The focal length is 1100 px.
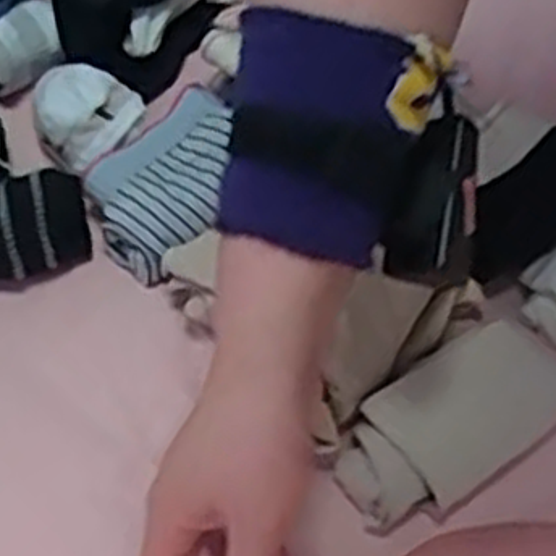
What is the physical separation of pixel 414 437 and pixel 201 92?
24.7 cm

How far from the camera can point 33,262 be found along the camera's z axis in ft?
2.08

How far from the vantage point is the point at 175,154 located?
25.10 inches

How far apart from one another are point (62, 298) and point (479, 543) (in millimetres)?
329

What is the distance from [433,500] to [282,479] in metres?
0.14

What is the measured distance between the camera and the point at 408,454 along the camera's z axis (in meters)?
0.56

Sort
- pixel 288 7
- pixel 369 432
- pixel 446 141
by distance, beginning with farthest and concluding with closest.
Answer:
pixel 369 432 > pixel 446 141 > pixel 288 7

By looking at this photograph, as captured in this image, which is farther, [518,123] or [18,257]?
[518,123]

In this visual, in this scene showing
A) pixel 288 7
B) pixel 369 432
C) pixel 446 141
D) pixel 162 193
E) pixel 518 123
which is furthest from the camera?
pixel 518 123

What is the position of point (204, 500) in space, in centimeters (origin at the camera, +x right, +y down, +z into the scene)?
(-3.0, 8.9, 44.4)

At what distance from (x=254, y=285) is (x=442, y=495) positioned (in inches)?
7.69

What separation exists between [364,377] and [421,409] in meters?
0.04

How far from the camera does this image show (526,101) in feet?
2.39

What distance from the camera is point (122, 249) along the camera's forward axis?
2.090ft

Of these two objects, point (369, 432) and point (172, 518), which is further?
point (369, 432)

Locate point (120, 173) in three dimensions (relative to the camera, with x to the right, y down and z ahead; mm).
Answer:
(-92, -61, 636)

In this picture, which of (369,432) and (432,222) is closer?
(432,222)

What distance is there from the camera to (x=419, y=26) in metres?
0.42

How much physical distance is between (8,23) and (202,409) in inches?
13.61

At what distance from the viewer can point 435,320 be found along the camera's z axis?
0.61m

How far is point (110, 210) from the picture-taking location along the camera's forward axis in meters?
0.62

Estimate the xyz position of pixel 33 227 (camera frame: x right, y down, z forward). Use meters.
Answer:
(-0.145, -0.030, 0.642)

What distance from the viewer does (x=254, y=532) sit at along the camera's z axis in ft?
1.46
